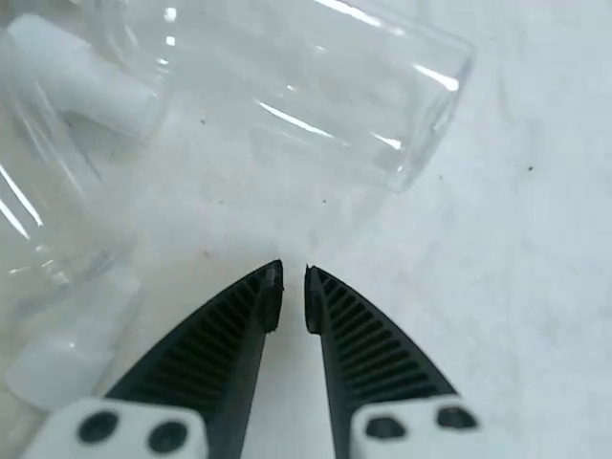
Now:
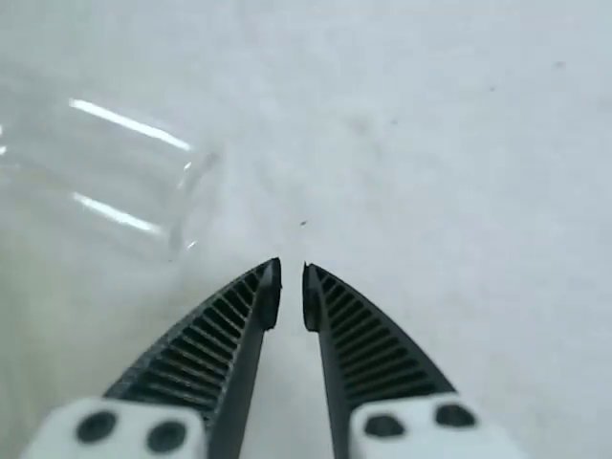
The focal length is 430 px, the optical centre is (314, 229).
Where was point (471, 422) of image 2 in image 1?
on the gripper
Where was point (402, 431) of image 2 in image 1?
on the gripper
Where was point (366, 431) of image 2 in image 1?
on the gripper
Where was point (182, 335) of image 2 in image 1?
on the gripper
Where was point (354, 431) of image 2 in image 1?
on the gripper
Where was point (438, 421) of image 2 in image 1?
on the gripper
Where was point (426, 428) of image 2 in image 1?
on the gripper
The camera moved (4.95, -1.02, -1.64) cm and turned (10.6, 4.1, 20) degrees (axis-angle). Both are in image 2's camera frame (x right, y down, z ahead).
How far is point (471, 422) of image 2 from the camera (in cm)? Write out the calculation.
In image 1: it moves with the camera, so can't triangulate
Depth by eye ≈ 7.8 cm
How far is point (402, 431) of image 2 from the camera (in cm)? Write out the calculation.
In image 1: it moves with the camera, so can't triangulate
Depth by eye ≈ 7.6 cm
